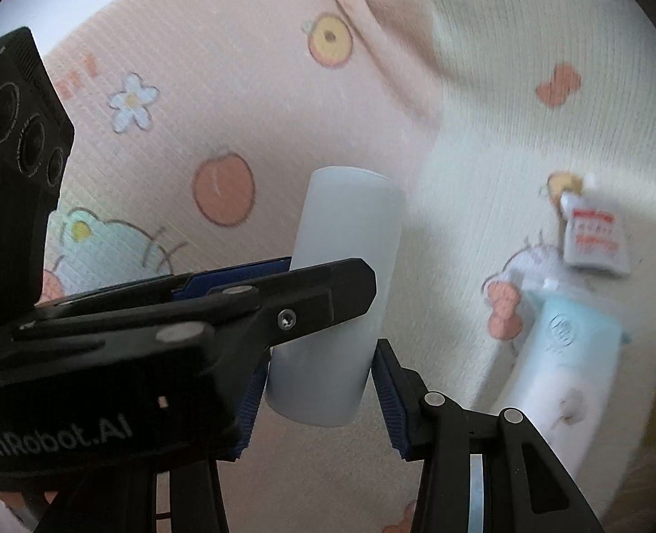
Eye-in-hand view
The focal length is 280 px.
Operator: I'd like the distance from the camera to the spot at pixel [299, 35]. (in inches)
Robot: That's 10.3 in.
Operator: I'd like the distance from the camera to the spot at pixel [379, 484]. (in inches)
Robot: That's 7.4 in.
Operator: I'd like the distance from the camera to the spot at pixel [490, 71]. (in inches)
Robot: That's 7.7 in.
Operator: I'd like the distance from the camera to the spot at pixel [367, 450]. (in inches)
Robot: That's 8.3 in.
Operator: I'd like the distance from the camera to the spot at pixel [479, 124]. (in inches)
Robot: That's 10.4 in.
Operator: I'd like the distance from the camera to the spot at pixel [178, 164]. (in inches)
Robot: That's 9.5 in.
